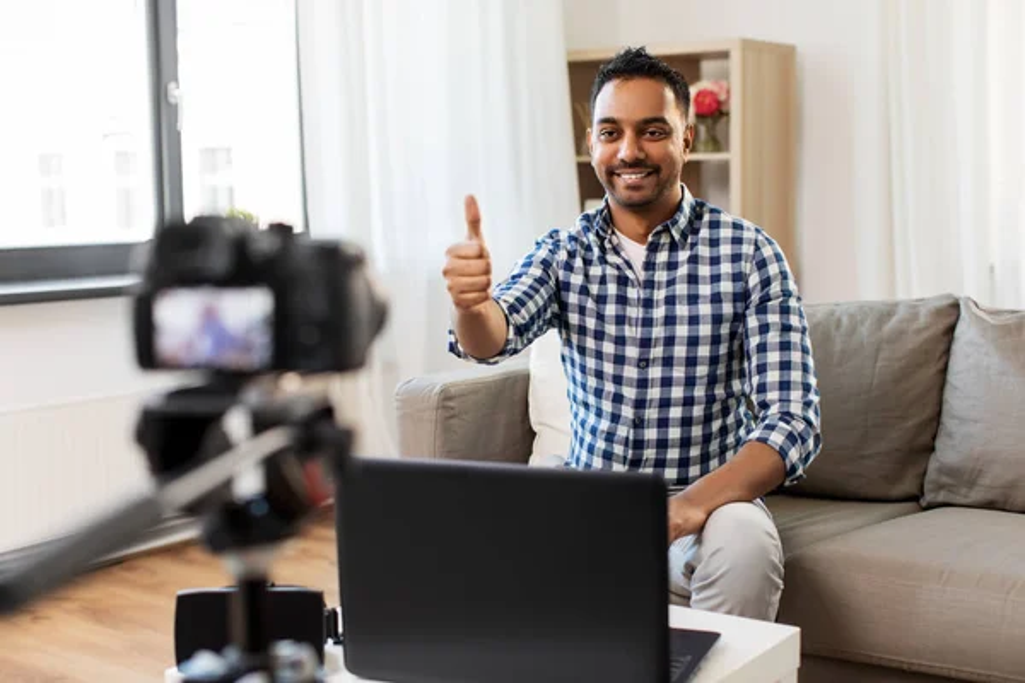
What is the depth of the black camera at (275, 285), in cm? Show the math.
Endpoints: (136, 293), (387, 309)
Real span ≈ 10.8 cm
Apparent span = sqrt((387 - 136)^2 + (309 - 293)^2) = 252 px
Focal length ≈ 1430 px
Distance = focal length * real span / apparent span = 1430 * 10.8 / 252 = 61.3 cm
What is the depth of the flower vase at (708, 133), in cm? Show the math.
Endpoints: (708, 116), (708, 152)
Real span ≈ 10.6 cm
Apparent span = 152 - 116 = 36 px
Distance = focal length * real span / apparent span = 1430 * 10.6 / 36 = 421.1 cm
